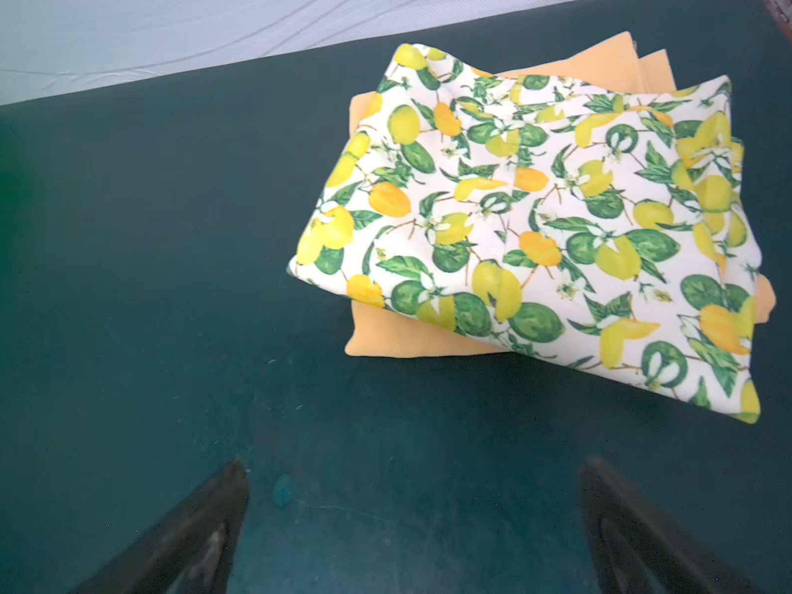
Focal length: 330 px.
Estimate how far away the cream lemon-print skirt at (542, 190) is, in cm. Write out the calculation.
Actual size ≈ 22.6 cm
Edge pixels: (355, 135), (760, 256)
Apparent size = √((760 − 355)² + (256 − 135)²) = 423 px
Distance from the camera = focal length × actual size / apparent size = 330 × 22.6 / 423 = 17.6 cm
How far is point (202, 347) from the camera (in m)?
0.240
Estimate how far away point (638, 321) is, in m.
0.158
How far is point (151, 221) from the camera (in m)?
0.295
